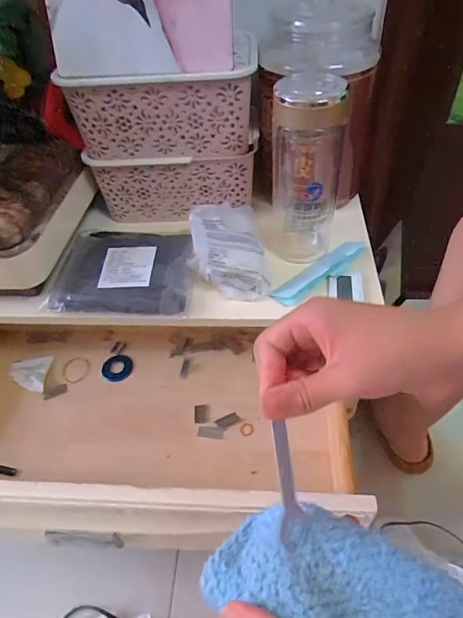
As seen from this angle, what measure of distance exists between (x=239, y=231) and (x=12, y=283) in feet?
0.863

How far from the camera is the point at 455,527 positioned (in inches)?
22.70

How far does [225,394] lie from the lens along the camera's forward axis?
1.859ft

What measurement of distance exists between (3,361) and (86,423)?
172 mm

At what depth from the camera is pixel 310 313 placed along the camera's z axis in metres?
0.249

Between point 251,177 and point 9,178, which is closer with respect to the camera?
point 9,178

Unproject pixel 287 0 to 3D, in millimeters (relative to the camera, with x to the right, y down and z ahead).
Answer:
(75, -412, 541)

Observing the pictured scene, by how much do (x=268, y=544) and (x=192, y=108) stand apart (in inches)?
17.64

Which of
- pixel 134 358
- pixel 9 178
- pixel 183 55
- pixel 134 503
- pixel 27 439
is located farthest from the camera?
pixel 134 358

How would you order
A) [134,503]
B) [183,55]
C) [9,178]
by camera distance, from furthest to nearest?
[9,178], [183,55], [134,503]

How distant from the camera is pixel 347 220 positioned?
0.600m

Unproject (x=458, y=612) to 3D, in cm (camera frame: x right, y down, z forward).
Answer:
(12.0, 16.0, 21.6)

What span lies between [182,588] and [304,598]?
1.451 ft

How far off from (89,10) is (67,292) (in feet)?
0.998

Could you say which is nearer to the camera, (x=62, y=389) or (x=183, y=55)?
(x=183, y=55)

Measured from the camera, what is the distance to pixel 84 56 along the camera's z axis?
453 millimetres

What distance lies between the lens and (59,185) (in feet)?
1.696

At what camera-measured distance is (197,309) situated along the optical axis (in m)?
0.486

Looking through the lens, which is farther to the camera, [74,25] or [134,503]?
[74,25]

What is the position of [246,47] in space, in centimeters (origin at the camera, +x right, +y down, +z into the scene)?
(1.9, -33.0, 51.5)

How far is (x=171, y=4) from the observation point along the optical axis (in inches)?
16.31

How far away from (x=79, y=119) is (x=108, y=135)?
0.116 feet

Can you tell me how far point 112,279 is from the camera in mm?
486
